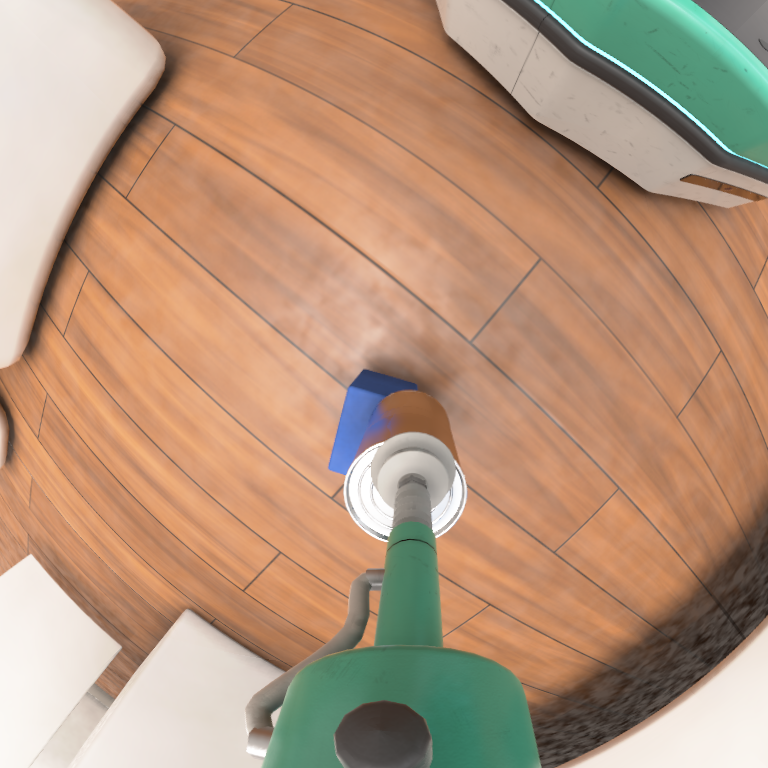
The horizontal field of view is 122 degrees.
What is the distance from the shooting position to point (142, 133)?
0.339 m

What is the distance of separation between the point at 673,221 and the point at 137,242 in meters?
0.680

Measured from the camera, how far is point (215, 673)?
1.339 feet

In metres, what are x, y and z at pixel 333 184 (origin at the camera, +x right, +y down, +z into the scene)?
(-0.054, -0.212, 0.343)

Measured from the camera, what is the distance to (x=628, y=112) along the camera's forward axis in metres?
0.190

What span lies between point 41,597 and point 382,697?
0.884 meters

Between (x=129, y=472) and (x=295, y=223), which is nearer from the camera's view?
(x=295, y=223)

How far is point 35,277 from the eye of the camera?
1.098 ft

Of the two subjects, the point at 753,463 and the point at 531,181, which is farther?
the point at 753,463

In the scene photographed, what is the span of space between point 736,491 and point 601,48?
2.067ft

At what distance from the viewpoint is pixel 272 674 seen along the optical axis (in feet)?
1.557

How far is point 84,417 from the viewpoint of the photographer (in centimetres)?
43.0

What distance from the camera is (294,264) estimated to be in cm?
36.3

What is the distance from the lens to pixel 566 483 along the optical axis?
387 mm

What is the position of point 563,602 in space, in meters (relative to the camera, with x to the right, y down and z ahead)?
(0.267, 0.325, 0.424)

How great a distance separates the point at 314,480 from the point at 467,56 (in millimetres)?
545

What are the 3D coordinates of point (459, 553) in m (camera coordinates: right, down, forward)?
(0.095, 0.214, 0.416)

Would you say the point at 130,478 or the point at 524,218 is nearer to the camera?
the point at 524,218

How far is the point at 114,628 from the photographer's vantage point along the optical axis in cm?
55.1

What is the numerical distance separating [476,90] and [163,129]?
0.402m

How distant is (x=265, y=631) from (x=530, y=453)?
500mm
